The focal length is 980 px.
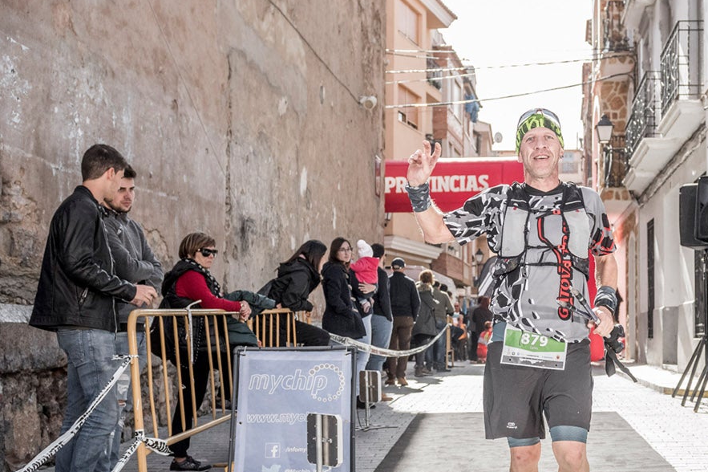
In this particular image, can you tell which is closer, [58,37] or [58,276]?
[58,276]

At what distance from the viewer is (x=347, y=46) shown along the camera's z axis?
22.1 m

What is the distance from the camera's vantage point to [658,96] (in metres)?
18.2

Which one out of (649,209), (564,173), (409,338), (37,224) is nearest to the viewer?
(564,173)

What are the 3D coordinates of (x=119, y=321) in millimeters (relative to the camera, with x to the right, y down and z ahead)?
(-1280, 488, 5816)

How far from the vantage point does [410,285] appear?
51.0 feet

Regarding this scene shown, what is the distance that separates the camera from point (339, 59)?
21036 mm

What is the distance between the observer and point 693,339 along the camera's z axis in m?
16.4

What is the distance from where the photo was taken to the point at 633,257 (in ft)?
89.5

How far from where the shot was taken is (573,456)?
4.03 metres

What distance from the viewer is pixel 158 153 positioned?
420 inches

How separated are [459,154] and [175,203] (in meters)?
47.9

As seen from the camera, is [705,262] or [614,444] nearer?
[614,444]

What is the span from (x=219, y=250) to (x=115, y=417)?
23.4ft

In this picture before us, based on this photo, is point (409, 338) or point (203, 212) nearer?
point (203, 212)

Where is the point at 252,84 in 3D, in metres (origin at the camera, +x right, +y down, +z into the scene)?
(-1.36, -2.09, 14.30)

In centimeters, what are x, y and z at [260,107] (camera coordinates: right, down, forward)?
(-129, -183, 1471)

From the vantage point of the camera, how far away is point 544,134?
14.0ft

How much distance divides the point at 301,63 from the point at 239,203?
15.1 feet

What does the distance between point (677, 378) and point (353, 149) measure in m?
9.65

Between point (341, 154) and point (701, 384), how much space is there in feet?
39.4

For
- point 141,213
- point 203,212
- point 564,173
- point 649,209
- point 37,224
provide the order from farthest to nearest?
1. point 649,209
2. point 203,212
3. point 141,213
4. point 37,224
5. point 564,173

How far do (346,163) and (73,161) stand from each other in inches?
523
